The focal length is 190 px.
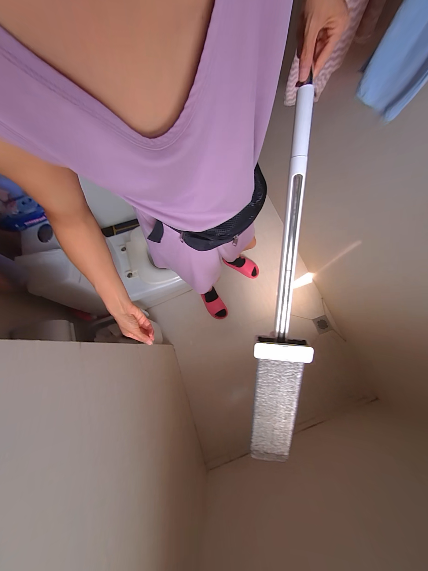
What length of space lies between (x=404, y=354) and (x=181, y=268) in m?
1.244

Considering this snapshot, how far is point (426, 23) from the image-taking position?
1.262 ft

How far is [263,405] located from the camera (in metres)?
0.482

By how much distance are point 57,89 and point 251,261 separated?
1.230m

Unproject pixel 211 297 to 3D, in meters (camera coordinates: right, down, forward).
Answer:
(-0.016, 0.078, 1.221)

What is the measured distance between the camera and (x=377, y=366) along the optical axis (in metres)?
1.187

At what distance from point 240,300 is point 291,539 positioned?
54.74 inches

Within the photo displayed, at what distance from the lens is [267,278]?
4.219ft

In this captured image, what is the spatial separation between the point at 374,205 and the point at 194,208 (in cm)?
103.8

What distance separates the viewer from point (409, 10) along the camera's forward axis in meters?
0.386

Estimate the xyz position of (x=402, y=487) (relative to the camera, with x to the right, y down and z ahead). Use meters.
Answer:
(0.947, 1.010, 0.978)

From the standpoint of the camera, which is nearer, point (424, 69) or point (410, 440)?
point (424, 69)

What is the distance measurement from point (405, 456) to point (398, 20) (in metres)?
1.681

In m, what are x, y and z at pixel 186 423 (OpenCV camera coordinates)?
(-0.150, 0.738, 1.047)

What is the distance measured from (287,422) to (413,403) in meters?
1.030

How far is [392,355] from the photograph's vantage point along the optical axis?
1.084m

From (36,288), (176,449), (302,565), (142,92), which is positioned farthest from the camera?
(302,565)

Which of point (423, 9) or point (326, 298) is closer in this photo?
point (423, 9)

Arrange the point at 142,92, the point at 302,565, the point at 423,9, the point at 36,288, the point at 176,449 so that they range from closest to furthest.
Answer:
the point at 142,92 < the point at 423,9 < the point at 36,288 < the point at 176,449 < the point at 302,565

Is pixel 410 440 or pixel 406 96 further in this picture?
pixel 410 440

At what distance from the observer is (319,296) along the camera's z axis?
4.175 ft

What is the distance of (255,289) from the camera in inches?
50.84

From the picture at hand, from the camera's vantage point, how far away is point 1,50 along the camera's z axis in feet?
0.340
